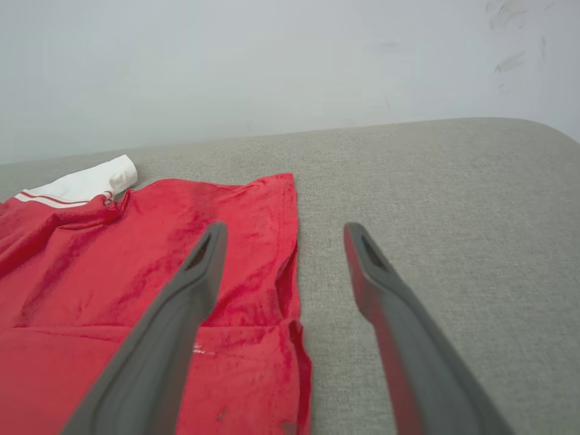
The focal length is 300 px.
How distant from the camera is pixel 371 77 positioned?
1.722 ft

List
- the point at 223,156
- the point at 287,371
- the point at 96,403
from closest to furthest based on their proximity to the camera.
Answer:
the point at 96,403, the point at 287,371, the point at 223,156

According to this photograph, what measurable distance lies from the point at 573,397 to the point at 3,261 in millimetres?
438

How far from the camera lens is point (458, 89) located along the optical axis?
0.528m

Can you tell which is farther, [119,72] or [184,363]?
[119,72]

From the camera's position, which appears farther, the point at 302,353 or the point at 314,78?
the point at 314,78

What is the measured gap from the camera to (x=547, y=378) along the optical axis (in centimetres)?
16.5

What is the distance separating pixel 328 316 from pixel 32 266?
0.276 metres

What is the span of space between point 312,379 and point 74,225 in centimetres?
27.0

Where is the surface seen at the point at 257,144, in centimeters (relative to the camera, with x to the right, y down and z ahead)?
(-4.6, -10.5, 41.8)

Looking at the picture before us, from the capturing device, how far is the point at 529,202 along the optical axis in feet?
0.872

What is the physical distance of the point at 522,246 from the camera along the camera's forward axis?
230 millimetres

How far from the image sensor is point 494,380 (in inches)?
6.58

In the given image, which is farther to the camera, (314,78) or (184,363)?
(314,78)

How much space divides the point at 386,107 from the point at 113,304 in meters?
0.539

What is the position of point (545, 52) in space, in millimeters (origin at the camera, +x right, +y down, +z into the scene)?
(430, -277, 478)

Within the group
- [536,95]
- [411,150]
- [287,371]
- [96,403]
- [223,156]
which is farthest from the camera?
[536,95]

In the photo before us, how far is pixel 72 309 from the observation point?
0.739ft

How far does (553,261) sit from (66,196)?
486 millimetres

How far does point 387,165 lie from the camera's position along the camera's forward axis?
32.9cm

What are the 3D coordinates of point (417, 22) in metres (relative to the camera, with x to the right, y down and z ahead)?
(0.205, -0.315, 0.465)

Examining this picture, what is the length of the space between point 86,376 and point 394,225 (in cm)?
25.7

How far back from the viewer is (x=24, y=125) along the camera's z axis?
61.9 cm
